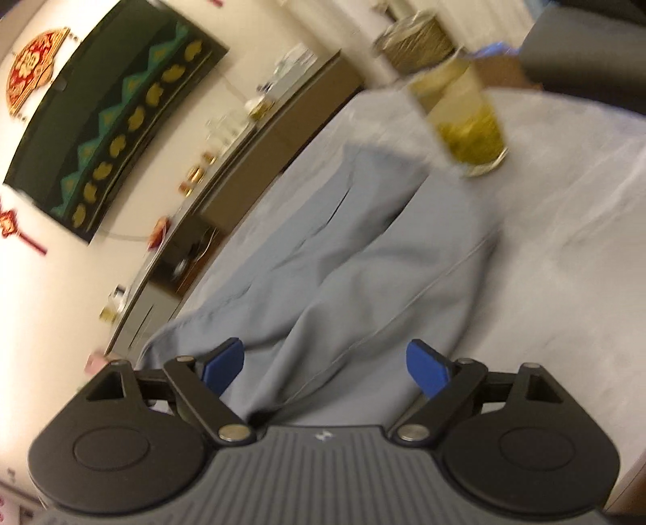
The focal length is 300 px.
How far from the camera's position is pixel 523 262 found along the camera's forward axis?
0.178 meters

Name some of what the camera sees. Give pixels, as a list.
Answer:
- yellow-green glass tumbler (464,113)
- crumpled blue-grey cloth garment (323,250)

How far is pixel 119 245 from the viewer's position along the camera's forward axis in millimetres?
1698

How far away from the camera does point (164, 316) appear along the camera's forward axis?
1.667 meters

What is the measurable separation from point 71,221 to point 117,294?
2.038 ft

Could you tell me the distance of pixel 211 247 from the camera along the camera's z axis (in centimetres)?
165.0

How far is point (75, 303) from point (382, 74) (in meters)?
2.621

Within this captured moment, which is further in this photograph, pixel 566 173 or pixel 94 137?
pixel 94 137

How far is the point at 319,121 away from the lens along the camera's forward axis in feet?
4.992

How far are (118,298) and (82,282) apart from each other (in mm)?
323

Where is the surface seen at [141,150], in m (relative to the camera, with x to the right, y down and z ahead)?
(-1.078, -0.773, 1.444)

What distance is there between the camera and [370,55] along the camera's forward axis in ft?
4.741

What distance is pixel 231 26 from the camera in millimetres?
1369

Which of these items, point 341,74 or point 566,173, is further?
point 341,74

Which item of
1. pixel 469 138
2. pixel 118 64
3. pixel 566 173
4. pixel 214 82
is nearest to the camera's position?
pixel 566 173

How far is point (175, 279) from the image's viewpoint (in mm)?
1736

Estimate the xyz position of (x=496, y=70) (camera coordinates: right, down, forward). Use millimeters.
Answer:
(861, -1051, 1058)

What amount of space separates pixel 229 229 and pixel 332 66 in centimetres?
109.2
